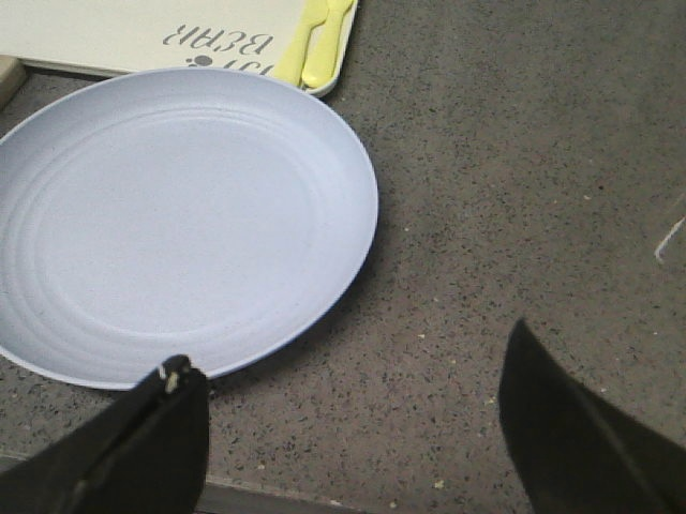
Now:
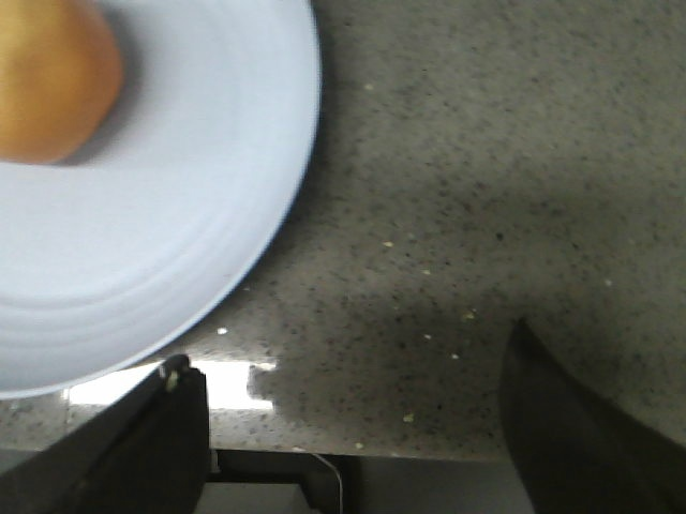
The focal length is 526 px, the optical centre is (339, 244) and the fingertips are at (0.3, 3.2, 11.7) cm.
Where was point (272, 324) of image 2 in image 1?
[323, 388]
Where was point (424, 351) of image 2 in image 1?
[453, 427]
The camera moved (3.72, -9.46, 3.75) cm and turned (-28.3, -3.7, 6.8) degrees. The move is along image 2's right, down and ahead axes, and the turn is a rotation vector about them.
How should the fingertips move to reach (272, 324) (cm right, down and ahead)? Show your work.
Match in image 1: (323, 388)
Lens distortion: small
Without the rotation = (323, 388) rotated by (28.3, 3.7, -6.8) degrees = (359, 122)
Parallax in y = 122 - 324 = -202 px
Pixels from centre = 122 - 244 = -122 px
Depth = (focal length × move down - pixels from centre × move ahead) / parallax = (526 × (-9.46) - (-122) × 3.75) / (-202) = (-4975.96 - (-457.5)) / (-202) = -4518.46 / (-202) = 22.4 cm
Right of the camera = (x - centre x) × depth / focal length = (272 - 339) × 22.4 / 526 = -2.9 cm
Down from the camera = (y - centre y) × depth / focal length = (324 - 244) × 22.4 / 526 = 3.4 cm
From the fingertips = (right, down, depth) - fingertips = (-2.9, 3.4, 22.4) - (0.3, 3.2, 11.7) = (-3.2, 0.2, 10.7) cm
Between the fingers? no
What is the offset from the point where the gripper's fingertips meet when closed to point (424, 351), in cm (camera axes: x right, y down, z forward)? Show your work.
Match in image 1: (453, 427)
Lens distortion: small
Without the rotation = (453, 427) rotated by (28.3, 3.7, -6.8) degrees = (490, 144)
Parallax in y = 144 - 351 = -207 px
Pixels from centre = 144 - 244 = -100 px
Depth = (focal length × move down - pixels from centre × move ahead) / parallax = (526 × (-9.46) - (-100) × 3.75) / (-207) = (-4975.96 - (-375)) / (-207) = -4600.96 / (-207) = 22.2 cm
Right of the camera = (x - centre x) × depth / focal length = (424 - 339) × 22.2 / 526 = 3.6 cm
Down from the camera = (y - centre y) × depth / focal length = (351 - 244) × 22.2 / 526 = 4.5 cm
From the fingertips = (right, down, depth) - fingertips = (3.6, 4.5, 22.2) - (0.3, 3.2, 11.7) = (3.3, 1.3, 10.5) cm
Between the fingers? no
